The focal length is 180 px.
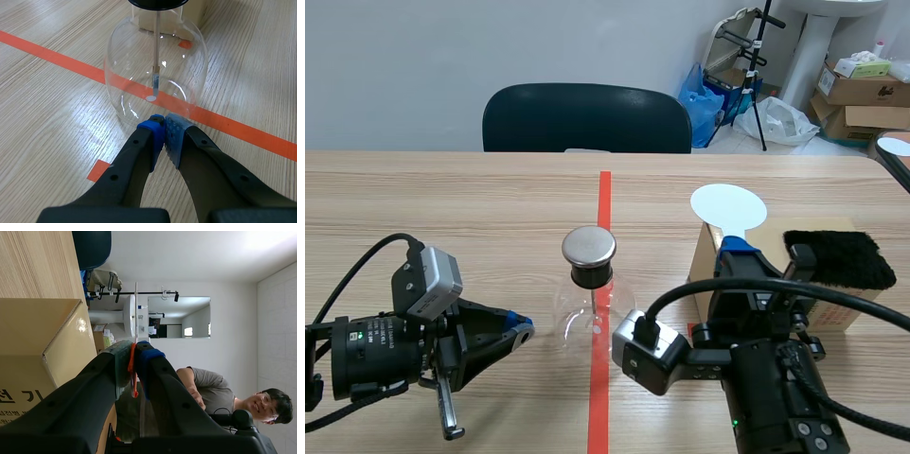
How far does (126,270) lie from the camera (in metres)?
2.216

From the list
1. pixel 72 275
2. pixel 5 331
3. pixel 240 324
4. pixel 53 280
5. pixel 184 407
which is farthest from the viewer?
pixel 240 324

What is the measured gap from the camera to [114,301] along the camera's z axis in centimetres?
258.7

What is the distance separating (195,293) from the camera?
8.456ft

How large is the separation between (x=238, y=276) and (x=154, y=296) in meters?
1.141

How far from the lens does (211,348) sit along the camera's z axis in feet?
8.510

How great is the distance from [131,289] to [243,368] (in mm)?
1945

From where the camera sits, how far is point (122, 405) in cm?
104.6

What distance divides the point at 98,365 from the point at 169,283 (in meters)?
2.650

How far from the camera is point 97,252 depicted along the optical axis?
513 mm

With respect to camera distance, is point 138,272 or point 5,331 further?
point 138,272

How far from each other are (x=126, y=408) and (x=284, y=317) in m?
2.083

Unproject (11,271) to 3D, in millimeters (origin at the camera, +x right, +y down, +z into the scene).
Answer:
(-191, -95, 244)

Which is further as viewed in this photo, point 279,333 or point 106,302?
point 106,302

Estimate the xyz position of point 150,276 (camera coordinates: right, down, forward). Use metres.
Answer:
(-0.003, -0.857, 2.402)

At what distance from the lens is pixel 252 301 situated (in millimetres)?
2537

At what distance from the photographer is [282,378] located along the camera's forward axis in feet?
6.976

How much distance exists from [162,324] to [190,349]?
73.5 centimetres

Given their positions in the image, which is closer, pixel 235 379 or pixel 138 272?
pixel 138 272

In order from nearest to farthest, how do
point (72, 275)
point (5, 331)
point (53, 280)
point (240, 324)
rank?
point (5, 331) < point (53, 280) < point (72, 275) < point (240, 324)

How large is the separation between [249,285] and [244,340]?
31.02 inches

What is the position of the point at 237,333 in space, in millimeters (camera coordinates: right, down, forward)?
(1222, -107, 2561)

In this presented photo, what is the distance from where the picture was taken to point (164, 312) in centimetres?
310.1
